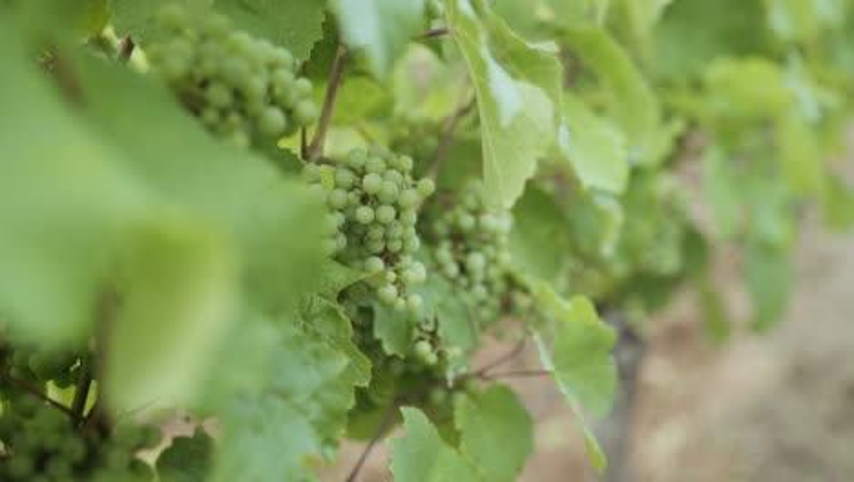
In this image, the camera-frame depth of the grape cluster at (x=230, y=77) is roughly 703 mm.
